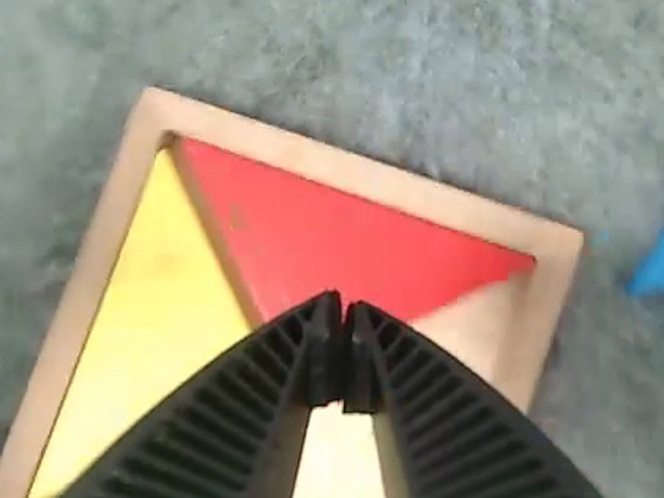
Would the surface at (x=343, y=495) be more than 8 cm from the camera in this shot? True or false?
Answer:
True.
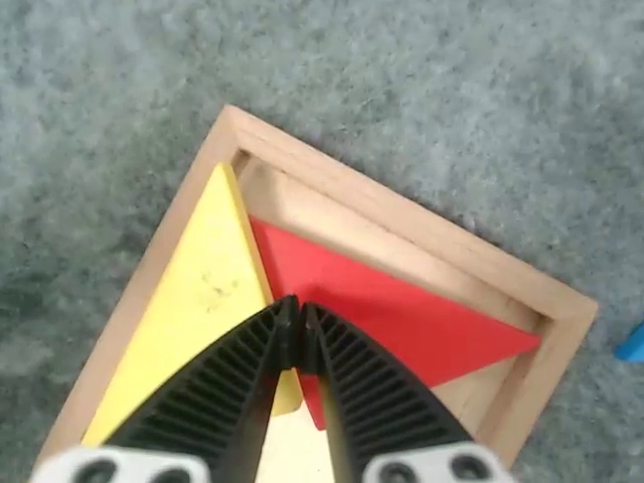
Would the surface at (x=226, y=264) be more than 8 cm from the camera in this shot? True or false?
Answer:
True.
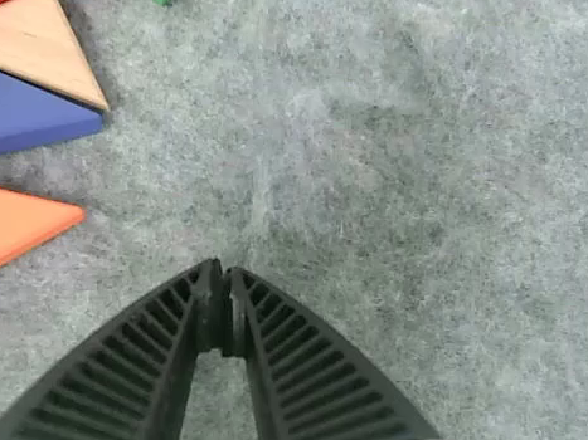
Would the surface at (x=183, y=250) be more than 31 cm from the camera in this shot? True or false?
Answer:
False.
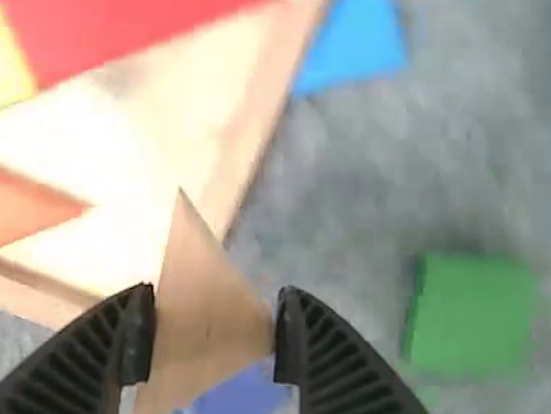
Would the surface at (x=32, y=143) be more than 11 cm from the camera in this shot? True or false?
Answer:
True.
